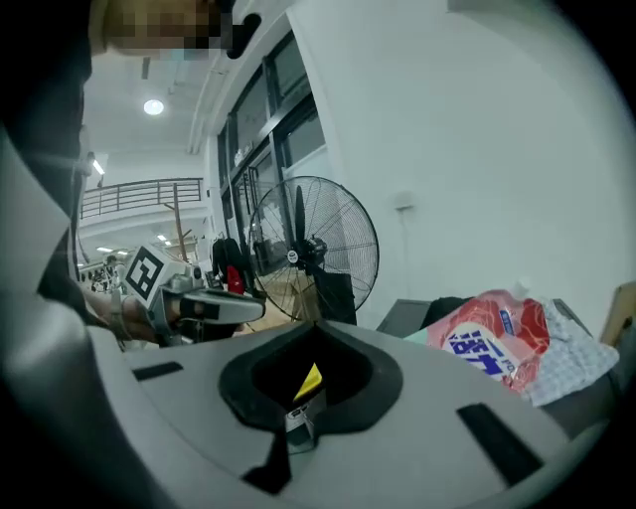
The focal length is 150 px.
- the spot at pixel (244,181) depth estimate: 2262 mm
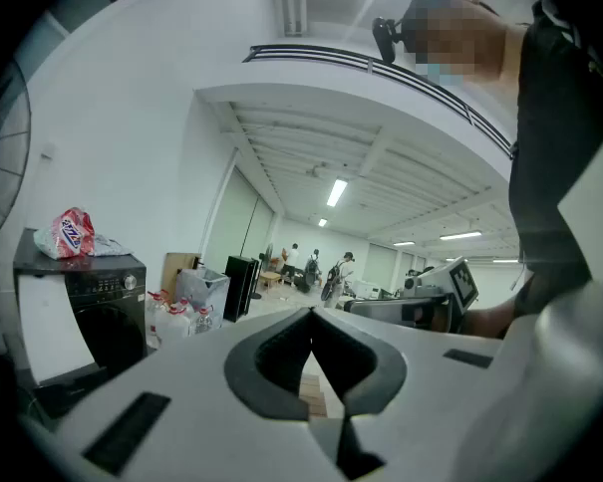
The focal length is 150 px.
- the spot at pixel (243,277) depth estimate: 2252 mm
